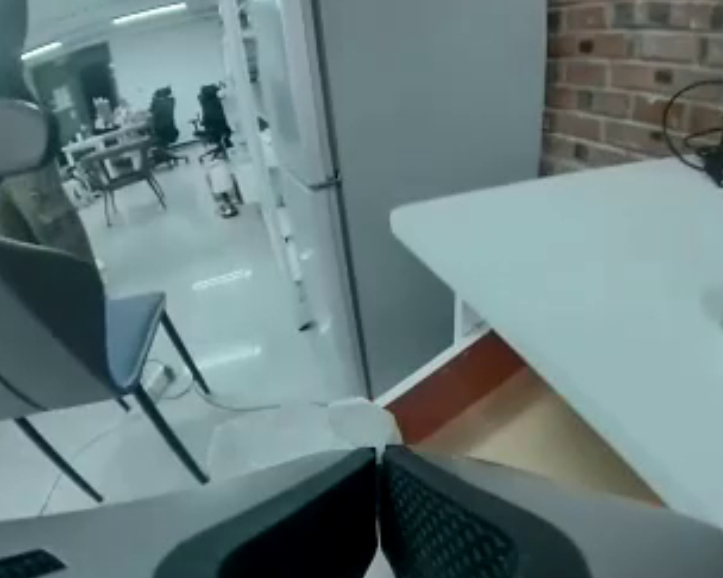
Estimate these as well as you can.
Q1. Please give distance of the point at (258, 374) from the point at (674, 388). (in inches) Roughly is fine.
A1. 53 in

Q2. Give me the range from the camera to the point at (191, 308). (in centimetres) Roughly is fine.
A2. 174 cm

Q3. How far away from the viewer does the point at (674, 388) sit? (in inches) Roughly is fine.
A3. 5 in

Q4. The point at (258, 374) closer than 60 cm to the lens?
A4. no

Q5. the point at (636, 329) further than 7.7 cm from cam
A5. yes

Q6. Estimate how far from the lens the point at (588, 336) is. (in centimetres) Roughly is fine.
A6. 17 cm

